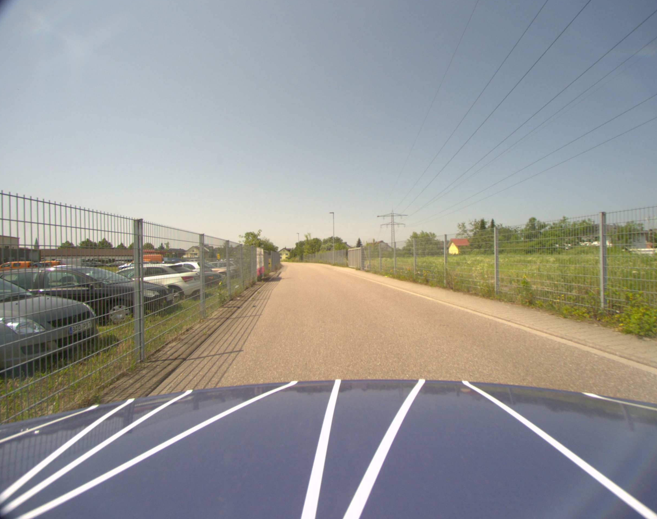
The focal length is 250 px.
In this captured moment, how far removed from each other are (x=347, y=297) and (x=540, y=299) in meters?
5.70

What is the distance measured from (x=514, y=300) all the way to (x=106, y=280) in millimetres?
8538

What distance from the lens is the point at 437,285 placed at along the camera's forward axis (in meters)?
9.87

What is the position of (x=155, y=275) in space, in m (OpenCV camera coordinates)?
(-2.80, 0.26, 4.15)

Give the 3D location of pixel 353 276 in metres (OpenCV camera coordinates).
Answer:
(1.82, 1.19, 17.99)

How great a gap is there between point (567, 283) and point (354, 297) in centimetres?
594

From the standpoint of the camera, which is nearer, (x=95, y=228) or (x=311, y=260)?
(x=95, y=228)

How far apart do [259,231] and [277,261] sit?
16005 mm

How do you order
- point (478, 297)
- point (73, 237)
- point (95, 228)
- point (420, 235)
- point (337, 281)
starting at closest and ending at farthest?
point (73, 237), point (95, 228), point (478, 297), point (337, 281), point (420, 235)

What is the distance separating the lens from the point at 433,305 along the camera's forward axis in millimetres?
7383

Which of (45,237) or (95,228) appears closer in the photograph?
(45,237)

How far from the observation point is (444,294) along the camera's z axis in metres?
8.69

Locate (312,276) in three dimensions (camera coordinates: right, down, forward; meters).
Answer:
(-1.18, 1.30, 18.91)

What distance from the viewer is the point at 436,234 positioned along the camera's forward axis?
65.0 m

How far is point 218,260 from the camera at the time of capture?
7.70 metres

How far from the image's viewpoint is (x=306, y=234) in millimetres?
60129

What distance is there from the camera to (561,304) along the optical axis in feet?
18.7

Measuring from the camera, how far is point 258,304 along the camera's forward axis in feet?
28.9

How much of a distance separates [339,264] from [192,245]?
26548 millimetres

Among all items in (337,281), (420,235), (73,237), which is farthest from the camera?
(420,235)

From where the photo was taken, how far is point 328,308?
25.2 feet

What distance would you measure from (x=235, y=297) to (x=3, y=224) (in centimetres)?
723

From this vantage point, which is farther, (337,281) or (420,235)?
(420,235)
